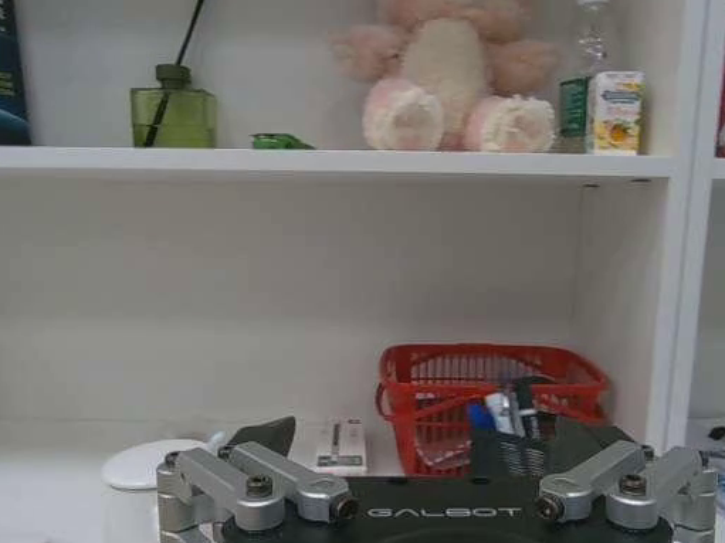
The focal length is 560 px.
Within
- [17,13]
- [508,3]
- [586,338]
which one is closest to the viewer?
[508,3]

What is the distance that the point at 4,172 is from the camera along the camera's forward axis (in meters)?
0.562

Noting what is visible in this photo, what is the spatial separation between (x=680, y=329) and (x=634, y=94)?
0.711 ft

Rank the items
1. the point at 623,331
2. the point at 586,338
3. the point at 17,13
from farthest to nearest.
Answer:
the point at 17,13 → the point at 586,338 → the point at 623,331

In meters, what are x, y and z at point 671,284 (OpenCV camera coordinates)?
(0.274, 0.011, 0.474)

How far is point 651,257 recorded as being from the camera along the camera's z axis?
493 mm

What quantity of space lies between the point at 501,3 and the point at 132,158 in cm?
40.7

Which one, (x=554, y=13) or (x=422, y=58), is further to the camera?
(x=554, y=13)

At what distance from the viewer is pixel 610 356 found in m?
0.582

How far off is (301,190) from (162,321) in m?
0.251

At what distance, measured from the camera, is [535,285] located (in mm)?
708

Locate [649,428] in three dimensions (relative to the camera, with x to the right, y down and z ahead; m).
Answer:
(0.265, 0.146, 0.489)

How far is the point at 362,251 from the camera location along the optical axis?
2.346 ft

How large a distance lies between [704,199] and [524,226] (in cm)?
25.2

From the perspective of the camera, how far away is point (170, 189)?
72.0cm

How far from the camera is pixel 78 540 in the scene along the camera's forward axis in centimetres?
48.2

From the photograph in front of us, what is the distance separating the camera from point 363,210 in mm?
708

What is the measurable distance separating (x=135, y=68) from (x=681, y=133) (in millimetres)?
614

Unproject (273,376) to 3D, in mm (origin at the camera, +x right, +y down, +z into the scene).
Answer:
(-118, 141, 741)

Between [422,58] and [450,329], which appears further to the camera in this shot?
[450,329]

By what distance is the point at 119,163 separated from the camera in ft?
1.606

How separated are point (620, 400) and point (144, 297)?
0.589 metres

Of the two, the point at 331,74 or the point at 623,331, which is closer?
the point at 623,331
